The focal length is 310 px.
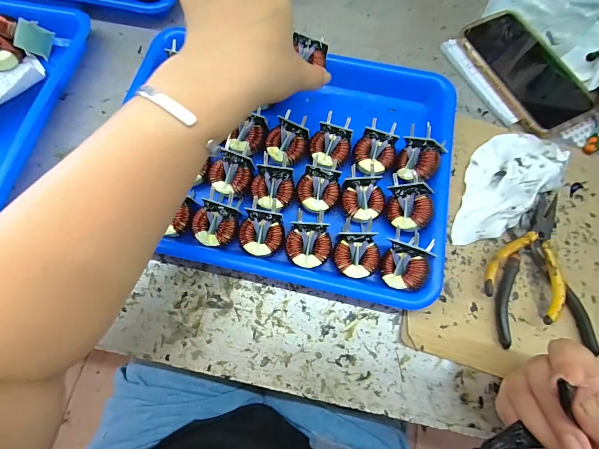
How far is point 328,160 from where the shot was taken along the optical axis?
30.7 cm

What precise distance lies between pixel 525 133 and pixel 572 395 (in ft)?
0.886

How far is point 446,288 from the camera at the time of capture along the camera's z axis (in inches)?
11.30

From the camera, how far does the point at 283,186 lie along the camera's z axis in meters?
0.295

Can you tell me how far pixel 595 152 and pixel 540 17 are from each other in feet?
0.601

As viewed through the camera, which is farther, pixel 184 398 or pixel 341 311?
pixel 184 398

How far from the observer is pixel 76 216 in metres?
0.175

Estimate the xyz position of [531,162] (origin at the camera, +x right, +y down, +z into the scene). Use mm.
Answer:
(231, -62, 309)

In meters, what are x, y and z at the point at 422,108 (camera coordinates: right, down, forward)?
(0.132, -0.124, 0.332)

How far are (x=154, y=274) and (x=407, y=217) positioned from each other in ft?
0.786

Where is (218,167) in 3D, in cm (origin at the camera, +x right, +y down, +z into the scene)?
(-7.9, -5.5, 29.9)

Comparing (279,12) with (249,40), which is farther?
(279,12)

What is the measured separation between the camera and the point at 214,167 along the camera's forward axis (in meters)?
0.299

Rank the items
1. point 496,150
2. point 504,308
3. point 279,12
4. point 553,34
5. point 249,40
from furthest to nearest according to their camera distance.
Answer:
point 553,34
point 496,150
point 504,308
point 279,12
point 249,40

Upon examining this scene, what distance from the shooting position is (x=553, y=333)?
275 millimetres

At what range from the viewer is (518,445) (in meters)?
0.210

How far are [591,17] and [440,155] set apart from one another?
0.955 feet

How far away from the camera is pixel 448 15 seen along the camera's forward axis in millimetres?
401

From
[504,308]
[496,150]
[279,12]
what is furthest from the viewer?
[496,150]

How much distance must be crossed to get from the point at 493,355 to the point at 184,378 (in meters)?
0.313

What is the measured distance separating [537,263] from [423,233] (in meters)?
0.116

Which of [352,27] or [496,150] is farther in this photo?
[352,27]

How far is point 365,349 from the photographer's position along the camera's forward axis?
27.2 centimetres
